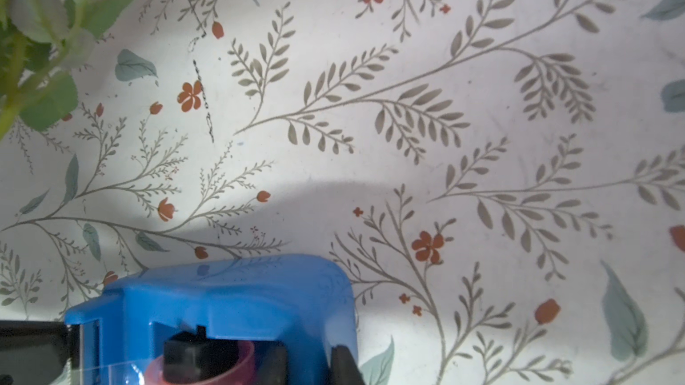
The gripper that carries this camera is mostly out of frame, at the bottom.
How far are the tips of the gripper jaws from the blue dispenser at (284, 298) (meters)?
0.022 m.
